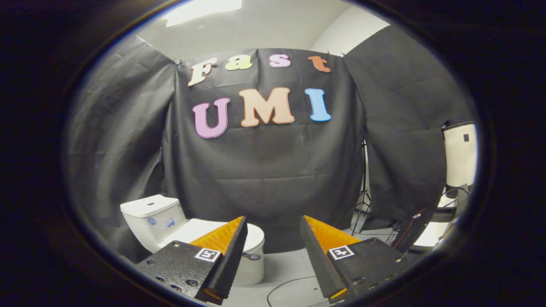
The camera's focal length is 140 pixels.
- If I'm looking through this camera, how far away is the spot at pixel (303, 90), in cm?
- 83.2 cm
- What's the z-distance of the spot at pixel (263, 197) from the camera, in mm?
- 760 mm
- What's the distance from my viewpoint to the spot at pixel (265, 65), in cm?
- 83.2 cm
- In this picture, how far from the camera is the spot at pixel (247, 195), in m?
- 0.750 m
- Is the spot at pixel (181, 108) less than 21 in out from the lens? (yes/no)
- no
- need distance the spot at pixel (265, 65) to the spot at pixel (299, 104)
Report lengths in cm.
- 49.0 cm
